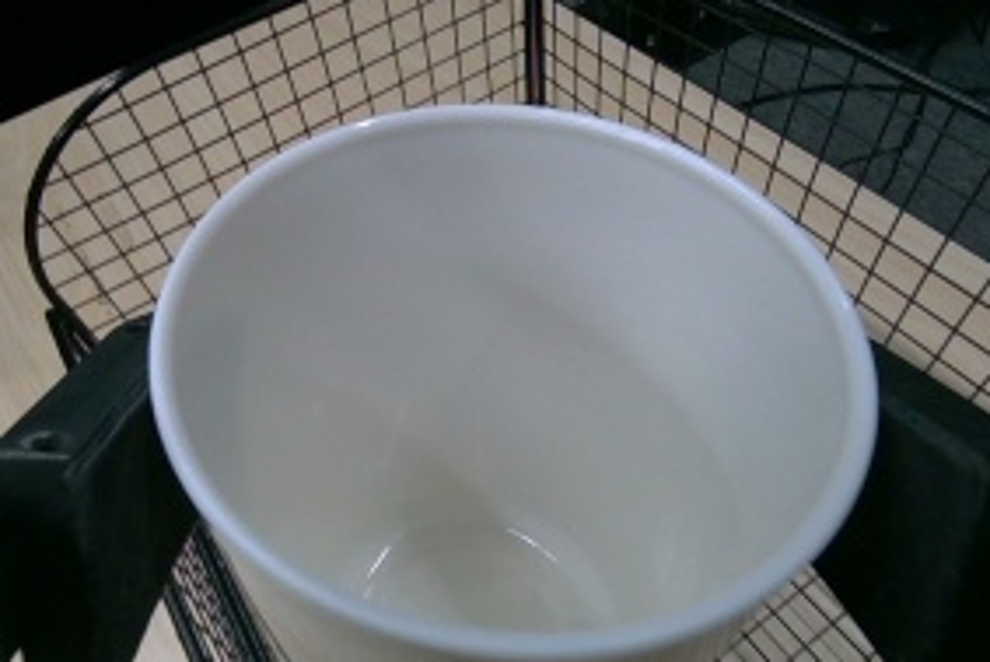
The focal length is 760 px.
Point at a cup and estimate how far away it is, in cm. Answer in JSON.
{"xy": [505, 401], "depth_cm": 12.1}
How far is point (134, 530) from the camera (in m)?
0.073
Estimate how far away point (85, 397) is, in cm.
7.1
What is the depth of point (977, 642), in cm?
6.5
